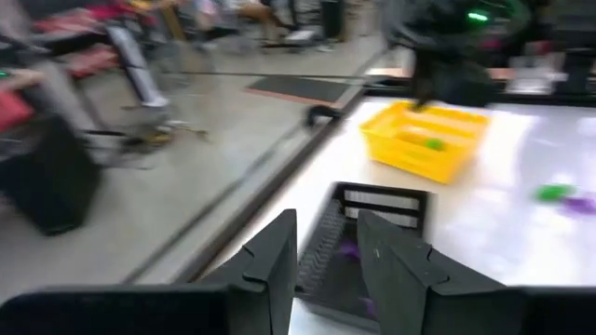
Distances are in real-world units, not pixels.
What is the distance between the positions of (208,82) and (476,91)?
4.095 metres

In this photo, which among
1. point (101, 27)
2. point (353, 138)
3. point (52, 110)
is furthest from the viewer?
point (101, 27)

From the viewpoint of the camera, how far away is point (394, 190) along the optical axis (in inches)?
13.12

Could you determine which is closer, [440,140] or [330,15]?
[440,140]

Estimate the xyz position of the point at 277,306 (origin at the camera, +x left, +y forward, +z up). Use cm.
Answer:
(0.5, 6.5, -3.0)

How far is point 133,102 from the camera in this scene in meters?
3.458

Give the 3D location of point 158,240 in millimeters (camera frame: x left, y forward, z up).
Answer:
(804, 1701, -399)

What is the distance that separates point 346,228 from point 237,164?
191.7 cm

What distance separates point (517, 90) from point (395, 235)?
0.599m

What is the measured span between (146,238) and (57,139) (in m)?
0.965

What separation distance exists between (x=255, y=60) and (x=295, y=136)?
256.2 centimetres

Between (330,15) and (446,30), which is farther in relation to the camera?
(330,15)

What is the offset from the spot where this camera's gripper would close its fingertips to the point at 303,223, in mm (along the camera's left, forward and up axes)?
(7, 285, -51)

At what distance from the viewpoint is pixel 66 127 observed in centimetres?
214.3

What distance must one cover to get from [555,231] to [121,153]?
309.4cm

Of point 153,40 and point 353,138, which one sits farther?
point 153,40

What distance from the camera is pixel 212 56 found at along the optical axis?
5107mm

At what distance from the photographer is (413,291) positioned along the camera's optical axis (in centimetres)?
6.5

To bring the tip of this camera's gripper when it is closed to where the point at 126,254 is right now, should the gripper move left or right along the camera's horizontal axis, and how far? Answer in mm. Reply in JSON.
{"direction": "left", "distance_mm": 977}

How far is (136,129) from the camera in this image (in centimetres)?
298.4

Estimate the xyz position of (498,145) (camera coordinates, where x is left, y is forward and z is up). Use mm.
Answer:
(-295, 446, 37)

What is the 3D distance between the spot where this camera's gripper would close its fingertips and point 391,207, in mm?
253

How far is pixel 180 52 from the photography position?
4.205 meters

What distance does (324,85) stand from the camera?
122.51 inches

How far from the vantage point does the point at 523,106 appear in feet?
1.701

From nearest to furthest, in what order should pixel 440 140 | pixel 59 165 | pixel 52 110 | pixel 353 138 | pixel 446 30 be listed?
pixel 446 30
pixel 440 140
pixel 353 138
pixel 59 165
pixel 52 110

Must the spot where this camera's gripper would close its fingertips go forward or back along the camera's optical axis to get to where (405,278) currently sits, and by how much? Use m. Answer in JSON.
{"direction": "back", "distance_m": 0.042}
